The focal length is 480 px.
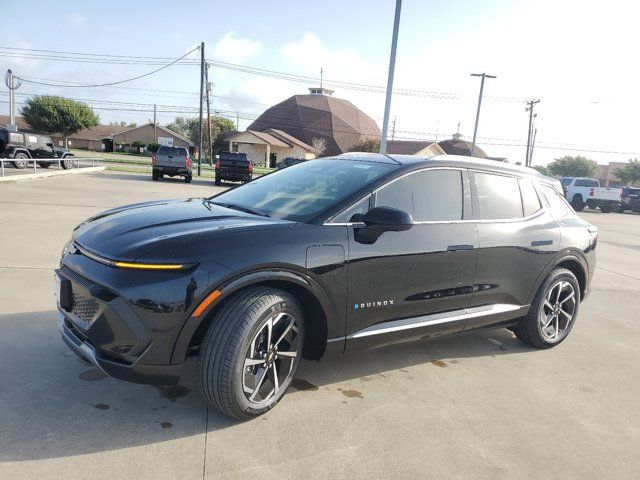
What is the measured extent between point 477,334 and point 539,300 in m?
0.84

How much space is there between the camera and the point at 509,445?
2928mm

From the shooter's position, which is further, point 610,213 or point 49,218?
point 610,213

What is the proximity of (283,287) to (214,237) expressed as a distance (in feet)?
1.78

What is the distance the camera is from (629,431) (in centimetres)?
321

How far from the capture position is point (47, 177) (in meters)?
20.2

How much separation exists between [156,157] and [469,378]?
23.3m

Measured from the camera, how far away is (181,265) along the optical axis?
260 centimetres

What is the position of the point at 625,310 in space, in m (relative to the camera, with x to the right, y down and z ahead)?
(4.00, 0.92, 6.30)

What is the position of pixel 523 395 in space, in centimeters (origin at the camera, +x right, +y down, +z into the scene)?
(153, 117, 363)

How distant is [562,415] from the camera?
336 centimetres

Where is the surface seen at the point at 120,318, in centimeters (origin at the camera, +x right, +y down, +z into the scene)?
(-106, 42, 256)

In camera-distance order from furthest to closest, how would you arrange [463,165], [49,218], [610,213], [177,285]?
1. [610,213]
2. [49,218]
3. [463,165]
4. [177,285]

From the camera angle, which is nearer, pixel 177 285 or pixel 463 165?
pixel 177 285

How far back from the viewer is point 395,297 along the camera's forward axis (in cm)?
338

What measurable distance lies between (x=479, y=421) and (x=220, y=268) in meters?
1.99

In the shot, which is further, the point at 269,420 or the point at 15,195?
the point at 15,195

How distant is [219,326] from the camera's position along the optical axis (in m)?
2.72

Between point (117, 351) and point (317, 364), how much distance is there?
5.61ft

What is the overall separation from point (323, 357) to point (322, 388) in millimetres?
394

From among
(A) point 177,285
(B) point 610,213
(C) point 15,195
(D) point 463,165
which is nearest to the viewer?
(A) point 177,285

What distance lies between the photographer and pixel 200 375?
2779 mm

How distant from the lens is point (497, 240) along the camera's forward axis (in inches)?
157
